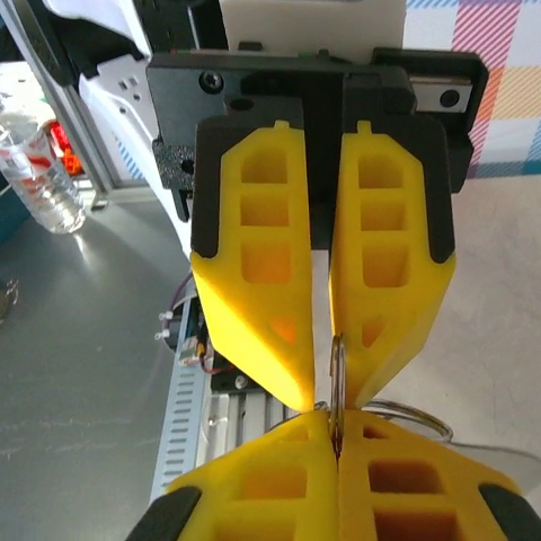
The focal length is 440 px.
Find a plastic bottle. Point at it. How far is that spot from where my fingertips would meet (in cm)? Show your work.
Where the fingertips would meet: pixel (337, 439), depth ~ 9.3 cm
Plastic bottle: pixel (11, 135), depth ~ 56.3 cm
Forward = object depth - fingertip depth = 56.3 - 9.3 = 47.0 cm
Right of the fingertips ~ -41.1 cm
Down from the fingertips ~ -21.0 cm
Distance = sqrt(forward**2 + right**2 + down**2) = sqrt(47.0**2 + (-41.1)**2 + (-21.0)**2) = 65.9 cm
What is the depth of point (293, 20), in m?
0.133
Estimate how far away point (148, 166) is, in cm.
42.0
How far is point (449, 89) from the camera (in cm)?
13.5
